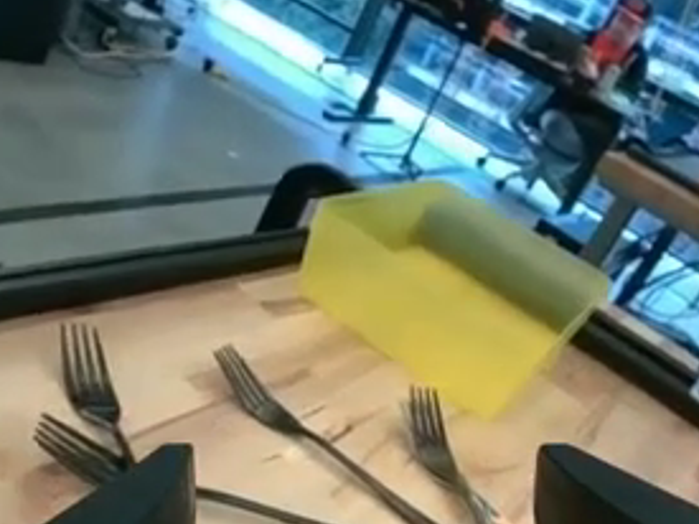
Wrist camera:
greater camera distance (point 550,298, point 161,263): Point 550,298
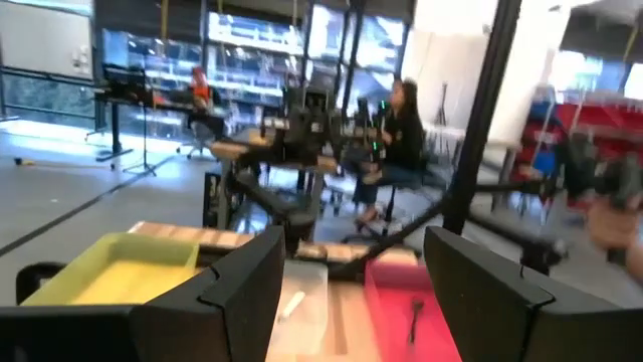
greater camera distance (point 394,290, point 421,53): Point 421,53
